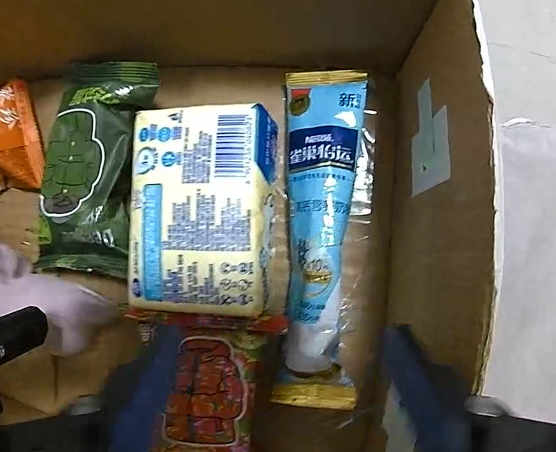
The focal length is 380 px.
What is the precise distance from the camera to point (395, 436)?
14.1cm

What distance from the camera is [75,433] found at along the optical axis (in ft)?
0.213

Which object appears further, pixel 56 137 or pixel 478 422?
pixel 56 137

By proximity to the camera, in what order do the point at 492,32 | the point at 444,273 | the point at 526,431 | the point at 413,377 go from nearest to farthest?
1. the point at 526,431
2. the point at 413,377
3. the point at 444,273
4. the point at 492,32

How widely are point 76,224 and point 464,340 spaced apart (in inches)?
7.14

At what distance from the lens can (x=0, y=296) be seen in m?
0.163

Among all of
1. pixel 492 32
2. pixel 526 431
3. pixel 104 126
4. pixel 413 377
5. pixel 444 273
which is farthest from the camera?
pixel 492 32

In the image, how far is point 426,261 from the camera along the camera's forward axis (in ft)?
0.467

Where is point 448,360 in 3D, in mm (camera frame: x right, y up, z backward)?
(57, -45, -112)

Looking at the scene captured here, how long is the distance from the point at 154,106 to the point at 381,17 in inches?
5.16

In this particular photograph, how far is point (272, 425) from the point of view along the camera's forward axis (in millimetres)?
191

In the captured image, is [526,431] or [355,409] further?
[355,409]

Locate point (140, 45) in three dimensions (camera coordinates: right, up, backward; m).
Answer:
(-0.075, 0.098, -0.179)

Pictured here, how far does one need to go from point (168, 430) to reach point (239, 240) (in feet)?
0.345

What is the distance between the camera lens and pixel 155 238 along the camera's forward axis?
0.159m

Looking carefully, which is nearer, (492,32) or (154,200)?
(154,200)

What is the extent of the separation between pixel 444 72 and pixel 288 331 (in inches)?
5.24

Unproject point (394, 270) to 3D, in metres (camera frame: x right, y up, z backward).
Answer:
(0.060, -0.023, -0.187)

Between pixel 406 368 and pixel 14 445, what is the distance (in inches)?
4.04

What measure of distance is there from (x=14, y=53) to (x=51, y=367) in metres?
0.202

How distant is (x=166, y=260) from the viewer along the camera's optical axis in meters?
0.158

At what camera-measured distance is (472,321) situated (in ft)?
0.327

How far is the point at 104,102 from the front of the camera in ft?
0.583
